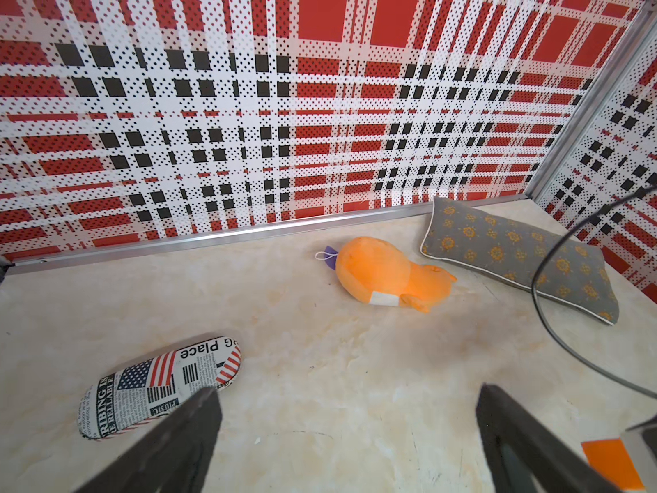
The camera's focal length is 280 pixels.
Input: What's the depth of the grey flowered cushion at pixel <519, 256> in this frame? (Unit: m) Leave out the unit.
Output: 0.505
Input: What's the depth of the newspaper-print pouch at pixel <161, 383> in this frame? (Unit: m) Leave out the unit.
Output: 0.331
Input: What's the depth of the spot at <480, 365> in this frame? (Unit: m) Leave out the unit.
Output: 0.409
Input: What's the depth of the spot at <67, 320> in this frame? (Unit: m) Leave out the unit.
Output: 0.407
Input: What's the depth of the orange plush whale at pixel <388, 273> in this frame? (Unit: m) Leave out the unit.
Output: 0.410
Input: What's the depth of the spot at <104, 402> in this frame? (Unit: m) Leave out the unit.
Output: 0.314
